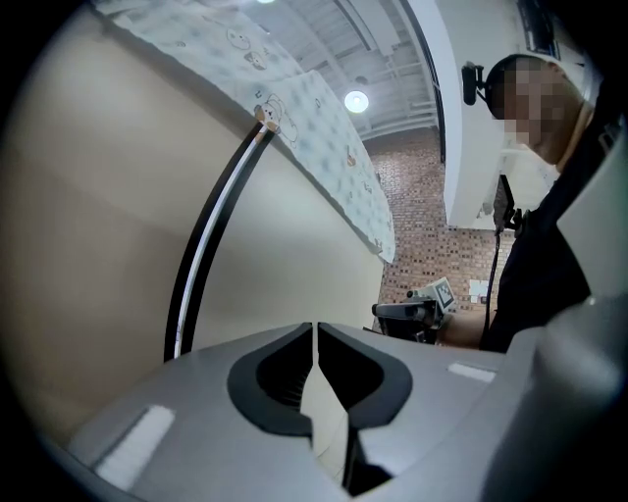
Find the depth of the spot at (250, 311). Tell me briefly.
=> Looks like 21.3 centimetres.
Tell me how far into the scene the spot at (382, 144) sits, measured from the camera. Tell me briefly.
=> Maybe 313.5 centimetres.
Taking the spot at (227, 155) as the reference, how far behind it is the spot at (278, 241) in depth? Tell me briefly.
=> by 7.8 centimetres
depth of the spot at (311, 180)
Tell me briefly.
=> Its depth is about 31.2 centimetres.
